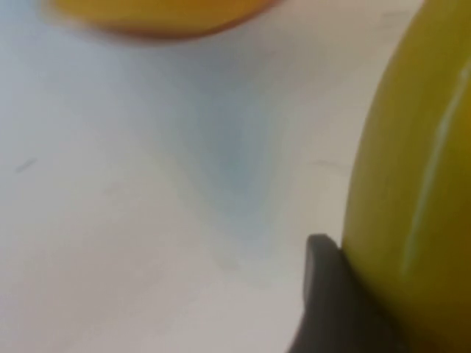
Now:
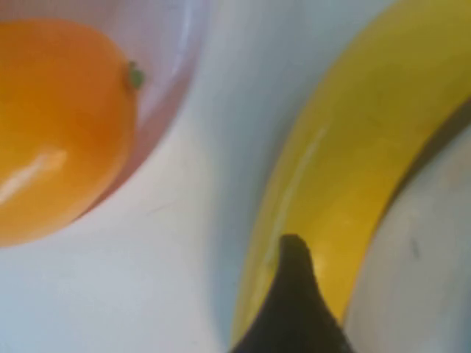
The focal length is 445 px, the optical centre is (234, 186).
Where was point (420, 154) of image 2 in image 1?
out of view
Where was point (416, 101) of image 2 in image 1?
out of view
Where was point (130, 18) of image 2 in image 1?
out of view
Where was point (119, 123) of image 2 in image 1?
out of view
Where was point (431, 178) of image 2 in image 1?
out of view
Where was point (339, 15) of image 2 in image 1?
out of view
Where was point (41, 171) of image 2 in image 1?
out of view
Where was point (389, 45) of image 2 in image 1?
out of view
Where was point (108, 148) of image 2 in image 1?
out of view
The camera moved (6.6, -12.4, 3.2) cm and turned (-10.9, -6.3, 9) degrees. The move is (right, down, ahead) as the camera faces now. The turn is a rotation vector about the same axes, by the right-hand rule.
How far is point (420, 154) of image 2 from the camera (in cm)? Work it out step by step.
Match in image 1: out of view, so can't triangulate
Depth by eye ≈ 16.1 cm
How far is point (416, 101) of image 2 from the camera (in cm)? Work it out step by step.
Match in image 1: out of view, so can't triangulate
Depth by eye ≈ 15.4 cm
